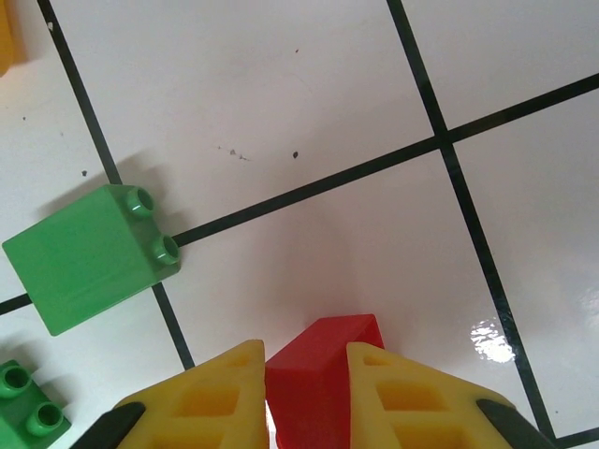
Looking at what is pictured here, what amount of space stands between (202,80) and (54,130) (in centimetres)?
5.2

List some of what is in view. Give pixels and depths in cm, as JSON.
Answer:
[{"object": "red lego", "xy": [323, 369], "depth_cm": 8.2}]

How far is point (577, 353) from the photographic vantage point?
110mm

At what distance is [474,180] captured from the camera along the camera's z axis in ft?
0.356

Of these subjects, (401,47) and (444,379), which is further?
(401,47)

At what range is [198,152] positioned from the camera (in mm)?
115

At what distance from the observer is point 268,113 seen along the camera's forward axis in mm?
112

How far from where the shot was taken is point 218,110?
113mm

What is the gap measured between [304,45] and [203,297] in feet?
0.276

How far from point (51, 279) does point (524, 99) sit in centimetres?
14.7

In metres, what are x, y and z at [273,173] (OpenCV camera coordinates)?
(-0.008, -0.017, 0.114)

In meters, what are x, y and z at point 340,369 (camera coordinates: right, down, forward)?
(0.010, 0.033, 0.086)

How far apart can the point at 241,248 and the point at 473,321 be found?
7.5 cm

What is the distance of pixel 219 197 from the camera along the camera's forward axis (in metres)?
0.116

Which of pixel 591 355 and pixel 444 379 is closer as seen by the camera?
pixel 444 379

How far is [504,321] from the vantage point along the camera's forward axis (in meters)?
0.111

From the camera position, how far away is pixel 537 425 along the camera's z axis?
4.44 inches
